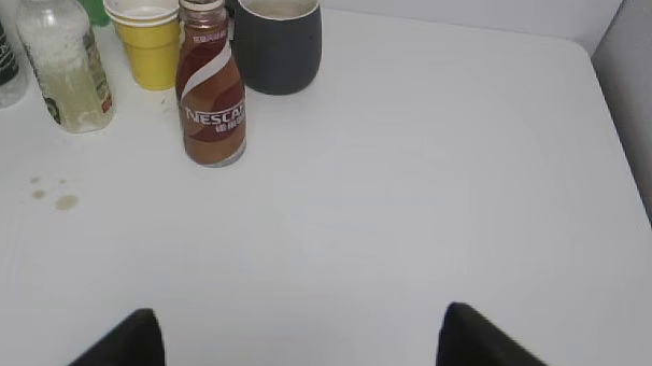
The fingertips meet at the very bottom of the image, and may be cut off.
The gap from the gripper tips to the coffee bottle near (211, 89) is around 0.326 m.
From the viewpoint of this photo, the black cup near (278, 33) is 0.480 m away.
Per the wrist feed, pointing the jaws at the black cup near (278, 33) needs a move up.
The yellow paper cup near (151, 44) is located 0.438 m from the end effector's fingertips.
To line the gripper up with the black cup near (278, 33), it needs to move 0.016 m left.
